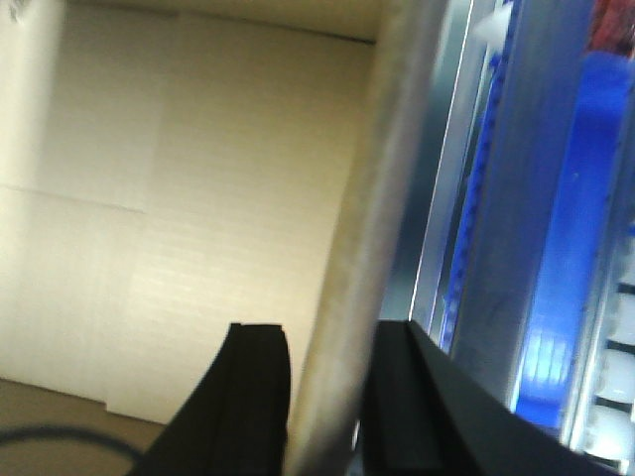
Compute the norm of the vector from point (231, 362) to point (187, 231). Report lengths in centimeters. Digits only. 23.7
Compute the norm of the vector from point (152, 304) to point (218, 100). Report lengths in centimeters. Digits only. 14.1
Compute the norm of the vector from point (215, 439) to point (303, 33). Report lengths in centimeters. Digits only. 29.0
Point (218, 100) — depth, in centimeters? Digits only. 32.1
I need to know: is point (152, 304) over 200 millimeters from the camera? yep
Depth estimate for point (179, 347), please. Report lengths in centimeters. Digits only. 31.9
